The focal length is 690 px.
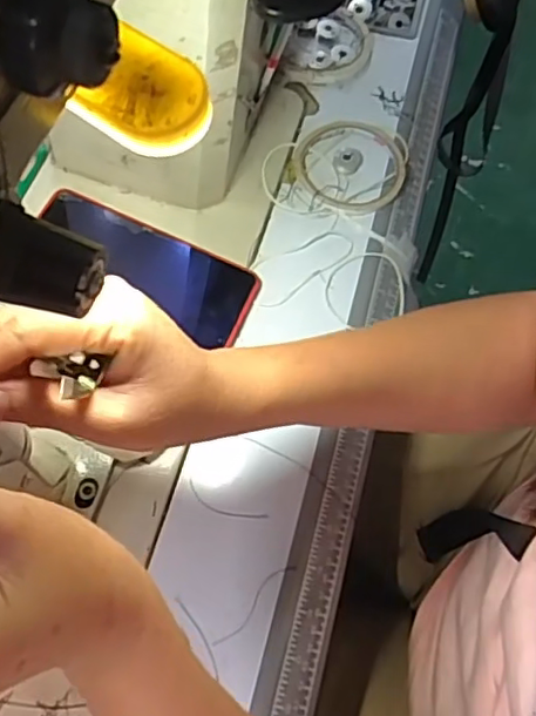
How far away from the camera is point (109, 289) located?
0.276m

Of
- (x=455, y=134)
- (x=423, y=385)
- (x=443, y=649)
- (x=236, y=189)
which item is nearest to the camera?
(x=423, y=385)

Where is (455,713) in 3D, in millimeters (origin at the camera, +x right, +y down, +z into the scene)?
(116, 217, 450)

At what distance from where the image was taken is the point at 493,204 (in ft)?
4.742

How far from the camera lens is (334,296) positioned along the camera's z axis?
0.506 m

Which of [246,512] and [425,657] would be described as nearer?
[246,512]

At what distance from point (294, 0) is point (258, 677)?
0.369m

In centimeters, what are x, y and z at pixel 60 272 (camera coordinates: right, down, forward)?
(-4.7, -2.0, 15.4)

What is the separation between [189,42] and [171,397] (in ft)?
0.687

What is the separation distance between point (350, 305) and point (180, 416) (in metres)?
0.245

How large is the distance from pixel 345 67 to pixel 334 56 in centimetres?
1.4

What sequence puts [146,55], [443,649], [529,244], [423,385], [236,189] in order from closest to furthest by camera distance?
[146,55] → [423,385] → [443,649] → [236,189] → [529,244]

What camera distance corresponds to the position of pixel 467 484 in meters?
0.569

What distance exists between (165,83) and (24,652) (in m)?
0.177

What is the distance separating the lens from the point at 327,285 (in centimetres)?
50.9

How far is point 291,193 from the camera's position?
1.768 ft

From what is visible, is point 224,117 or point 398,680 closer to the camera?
point 224,117

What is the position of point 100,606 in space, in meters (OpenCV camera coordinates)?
(-0.055, 0.080, 0.235)

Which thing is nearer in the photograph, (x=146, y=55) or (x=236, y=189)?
(x=146, y=55)

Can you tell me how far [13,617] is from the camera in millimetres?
211

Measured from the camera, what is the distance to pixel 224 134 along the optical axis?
1.471 ft

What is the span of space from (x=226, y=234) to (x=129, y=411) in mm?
273

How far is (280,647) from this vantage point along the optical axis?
16.40 inches
